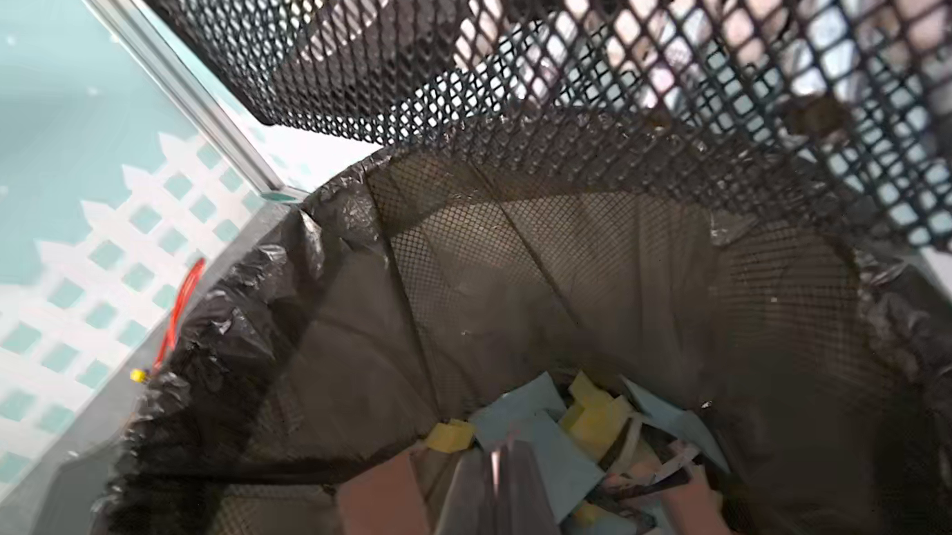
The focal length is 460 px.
**Question:** If a gripper meant to grasp the rightmost of the pink sticky note at (383, 513) or the blue sticky note at (535, 397) in the image slipped onto the other one, which did it end up grasping?
**Answer:** The pink sticky note

**Question:** If you scanned the image starting at its left edge, which would you reach last, the pink sticky note at (383, 513) or the blue sticky note at (535, 397)?
**Answer:** The blue sticky note

